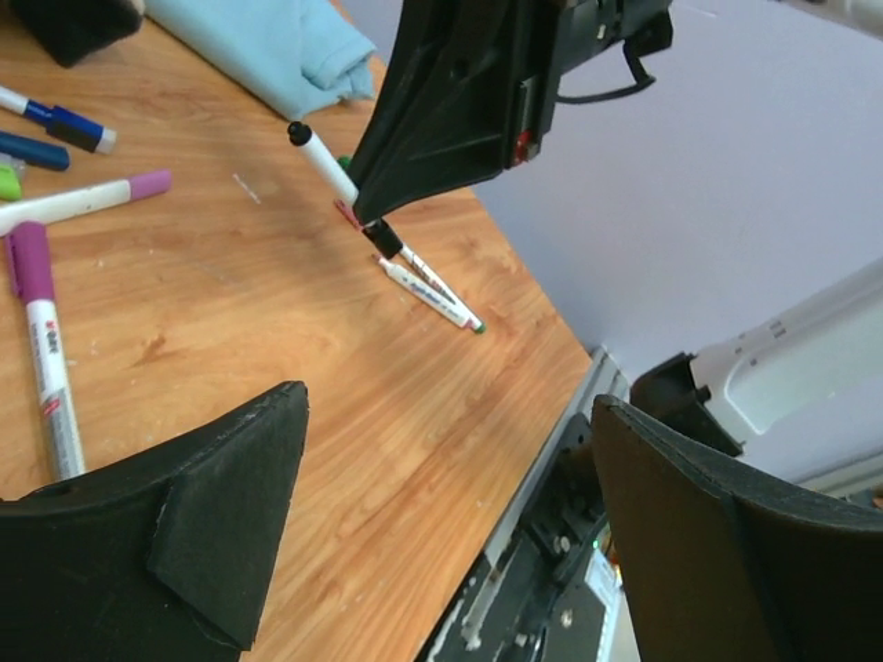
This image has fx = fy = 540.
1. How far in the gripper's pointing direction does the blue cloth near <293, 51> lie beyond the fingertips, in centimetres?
40.5
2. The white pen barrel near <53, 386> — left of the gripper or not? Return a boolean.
true
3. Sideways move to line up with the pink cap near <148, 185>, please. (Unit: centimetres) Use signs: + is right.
-17.2
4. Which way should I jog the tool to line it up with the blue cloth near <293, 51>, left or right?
left
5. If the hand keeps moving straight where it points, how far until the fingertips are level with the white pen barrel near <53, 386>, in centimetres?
3.5
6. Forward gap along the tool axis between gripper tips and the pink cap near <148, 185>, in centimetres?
17.1
